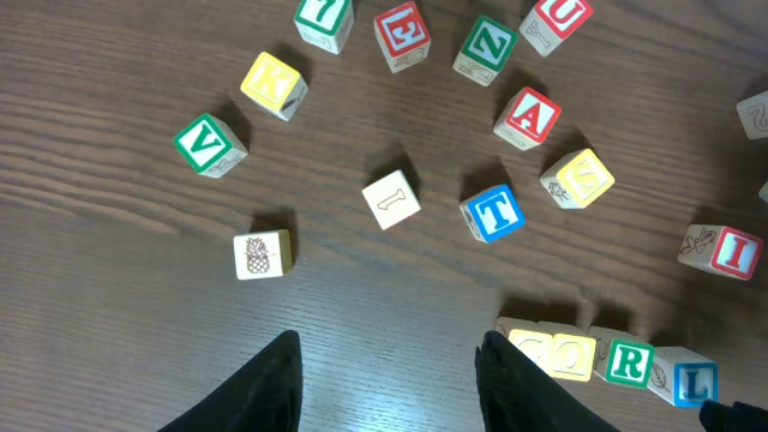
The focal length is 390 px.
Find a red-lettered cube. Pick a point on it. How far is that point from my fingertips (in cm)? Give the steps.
Where the fingertips would meet: pixel (382, 354), depth ~ 9.5 cm
Red-lettered cube: pixel (532, 113), depth ~ 25.8 cm
Forward = object depth - fingertip depth = 25.8 - 9.5 = 16.3 cm
Right of the fingertips ~ 9.8 cm
Down from the fingertips ~ -10.2 cm
Total distance = sqrt(forward**2 + right**2 + down**2) = sqrt(16.3**2 + 9.8**2 + (-10.2)**2) = 21.6 cm
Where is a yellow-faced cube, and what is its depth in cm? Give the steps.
Location: (273, 85)
Opposite edges: (249, 70), (300, 102)
Apparent size = sqrt((300 - 249)**2 + (102 - 70)**2) = 60 px
Real size ~ 3.8 cm
Depth = focal length * real size / apparent size = 390 * 3.8 / 60 = 24.7 cm
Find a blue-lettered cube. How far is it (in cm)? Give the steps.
Location: (492, 211)
Opposite edges: (481, 192), (503, 236)
Apparent size = sqrt((503 - 481)**2 + (236 - 192)**2) = 49 px
Real size ~ 3.3 cm
Depth = focal length * real size / apparent size = 390 * 3.3 / 49 = 26.3 cm
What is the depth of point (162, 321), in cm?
28.8
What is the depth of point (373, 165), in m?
0.288
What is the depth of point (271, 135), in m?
0.287
